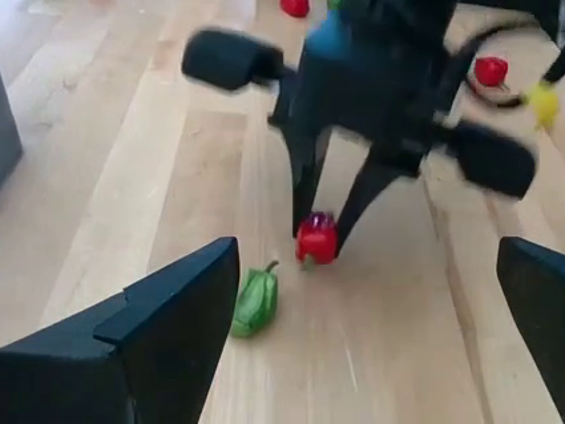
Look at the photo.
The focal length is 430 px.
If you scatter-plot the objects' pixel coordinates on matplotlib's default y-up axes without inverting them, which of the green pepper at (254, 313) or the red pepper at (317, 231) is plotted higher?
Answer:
The green pepper.
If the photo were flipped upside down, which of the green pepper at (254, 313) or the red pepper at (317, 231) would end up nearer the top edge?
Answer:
The green pepper.
